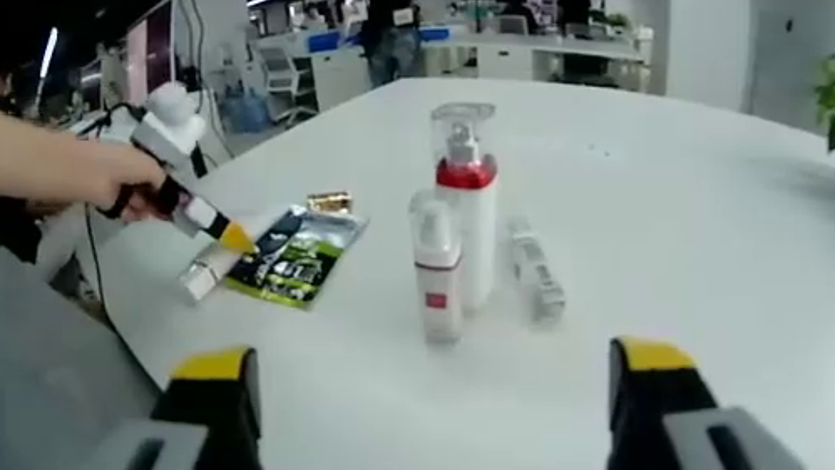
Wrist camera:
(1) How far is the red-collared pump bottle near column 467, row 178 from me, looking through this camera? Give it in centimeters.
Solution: 22.7 cm.
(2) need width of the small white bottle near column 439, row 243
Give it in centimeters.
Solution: 2.9 cm.
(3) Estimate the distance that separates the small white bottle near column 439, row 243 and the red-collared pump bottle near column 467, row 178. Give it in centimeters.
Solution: 4.7 cm.
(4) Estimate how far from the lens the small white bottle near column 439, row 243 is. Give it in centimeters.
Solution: 21.2 cm.
